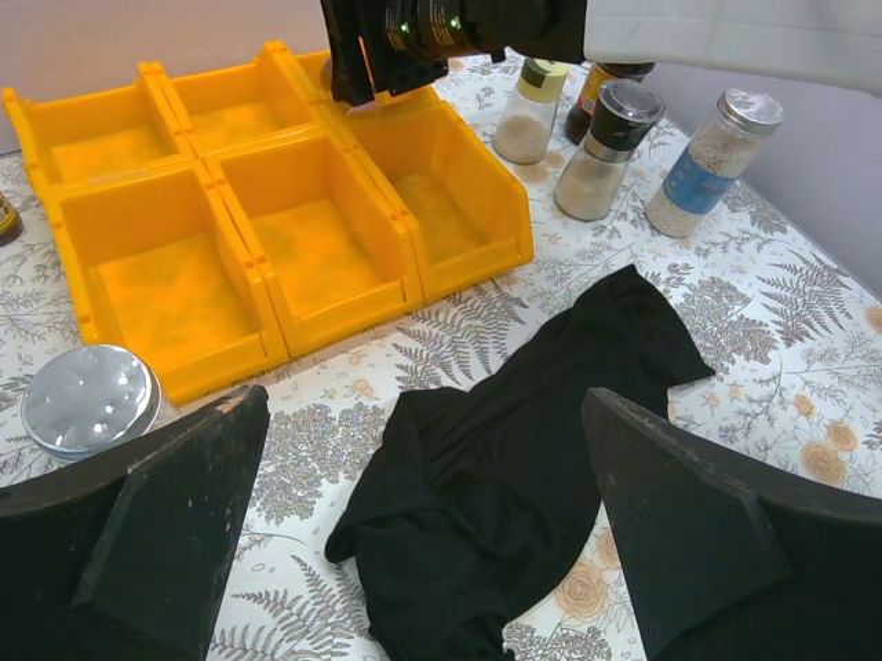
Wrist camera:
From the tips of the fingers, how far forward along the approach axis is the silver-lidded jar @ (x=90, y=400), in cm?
5.5 cm

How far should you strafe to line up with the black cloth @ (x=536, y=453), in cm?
8.3 cm right

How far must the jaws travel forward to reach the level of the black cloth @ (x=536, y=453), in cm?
11.5 cm

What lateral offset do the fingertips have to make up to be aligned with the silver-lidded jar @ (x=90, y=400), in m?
0.160 m left

